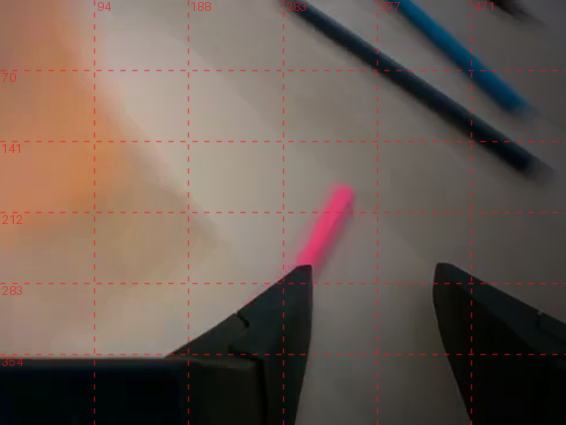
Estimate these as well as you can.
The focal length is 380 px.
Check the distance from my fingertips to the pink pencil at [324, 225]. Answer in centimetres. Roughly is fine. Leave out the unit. 3
